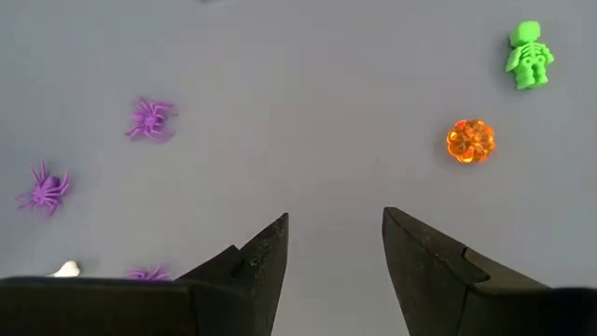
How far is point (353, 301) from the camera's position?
159 mm

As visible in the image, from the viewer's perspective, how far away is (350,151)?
169 millimetres

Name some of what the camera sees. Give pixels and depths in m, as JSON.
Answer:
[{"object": "green skeleton", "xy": [528, 54], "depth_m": 0.159}, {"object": "orange pumpkin", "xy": [470, 141], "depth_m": 0.157}]

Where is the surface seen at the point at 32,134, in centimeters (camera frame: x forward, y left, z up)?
(18.4, 16.5, 2.2)

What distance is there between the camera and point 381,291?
159 millimetres

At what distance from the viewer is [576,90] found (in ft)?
0.540

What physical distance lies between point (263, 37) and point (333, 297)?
154mm

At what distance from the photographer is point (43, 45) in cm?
19.0

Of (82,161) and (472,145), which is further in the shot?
(82,161)

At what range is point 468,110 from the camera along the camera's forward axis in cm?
16.7

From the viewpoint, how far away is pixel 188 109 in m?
0.178

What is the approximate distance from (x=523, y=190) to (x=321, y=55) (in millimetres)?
134

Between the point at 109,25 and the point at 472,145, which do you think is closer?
the point at 472,145

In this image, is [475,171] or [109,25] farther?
[109,25]

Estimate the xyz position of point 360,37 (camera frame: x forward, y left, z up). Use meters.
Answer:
(0.177, -0.035, 0.078)

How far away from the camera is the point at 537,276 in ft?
0.507

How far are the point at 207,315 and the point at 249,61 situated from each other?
0.162 meters

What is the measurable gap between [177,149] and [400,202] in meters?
0.130
